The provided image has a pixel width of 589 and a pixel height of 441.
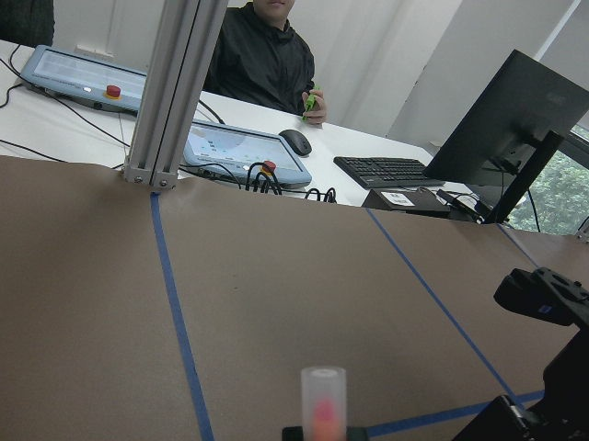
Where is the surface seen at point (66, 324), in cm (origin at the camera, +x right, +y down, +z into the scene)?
(-19.8, 8.9, 37.0)

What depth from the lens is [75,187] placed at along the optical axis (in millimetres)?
518

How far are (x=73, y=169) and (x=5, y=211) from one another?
0.375ft

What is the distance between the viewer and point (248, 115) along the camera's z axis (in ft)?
4.104

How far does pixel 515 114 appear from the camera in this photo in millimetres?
985

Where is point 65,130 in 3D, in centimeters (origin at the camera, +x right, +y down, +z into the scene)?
(-43.5, -17.4, 81.1)

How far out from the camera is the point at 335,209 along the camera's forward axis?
29.43 inches

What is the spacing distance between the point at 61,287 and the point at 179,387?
0.148m

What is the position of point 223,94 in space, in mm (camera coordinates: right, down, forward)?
(-248, -445, 1481)

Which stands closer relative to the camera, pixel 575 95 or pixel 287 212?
pixel 287 212

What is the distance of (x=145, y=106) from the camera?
510 mm

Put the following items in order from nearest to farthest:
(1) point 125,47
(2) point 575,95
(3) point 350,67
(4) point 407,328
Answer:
(4) point 407,328 → (2) point 575,95 → (1) point 125,47 → (3) point 350,67

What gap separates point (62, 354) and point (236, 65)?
4.220 ft

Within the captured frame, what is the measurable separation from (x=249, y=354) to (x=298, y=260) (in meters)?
0.185

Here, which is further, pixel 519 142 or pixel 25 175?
pixel 519 142

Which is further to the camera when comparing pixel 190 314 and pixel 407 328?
pixel 407 328

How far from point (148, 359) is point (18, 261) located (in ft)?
0.522

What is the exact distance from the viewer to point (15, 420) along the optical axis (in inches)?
11.65

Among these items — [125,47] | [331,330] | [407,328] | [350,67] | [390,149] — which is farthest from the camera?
[350,67]

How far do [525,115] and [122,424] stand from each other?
3.420ft

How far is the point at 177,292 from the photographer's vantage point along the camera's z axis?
0.451m

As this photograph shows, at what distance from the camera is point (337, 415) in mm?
141

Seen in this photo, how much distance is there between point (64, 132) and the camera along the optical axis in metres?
0.804
